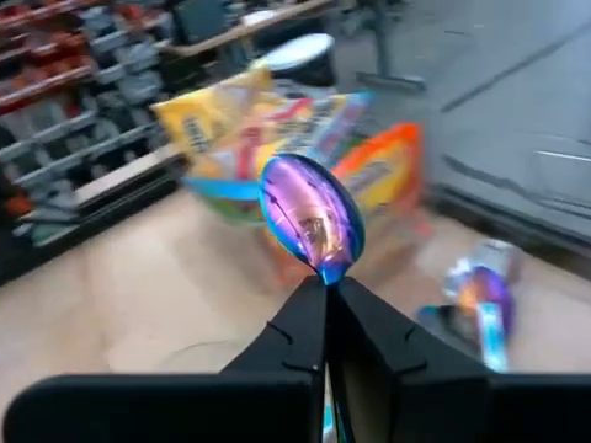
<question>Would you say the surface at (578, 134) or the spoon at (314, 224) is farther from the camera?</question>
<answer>the surface at (578, 134)</answer>
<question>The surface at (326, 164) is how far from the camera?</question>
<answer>approx. 0.313 m</answer>
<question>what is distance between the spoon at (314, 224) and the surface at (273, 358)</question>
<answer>approx. 0.055 m</answer>
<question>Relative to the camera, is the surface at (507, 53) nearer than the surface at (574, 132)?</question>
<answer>no</answer>
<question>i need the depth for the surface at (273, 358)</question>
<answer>approx. 0.061 m</answer>
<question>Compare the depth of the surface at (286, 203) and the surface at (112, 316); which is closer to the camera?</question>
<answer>the surface at (286, 203)</answer>
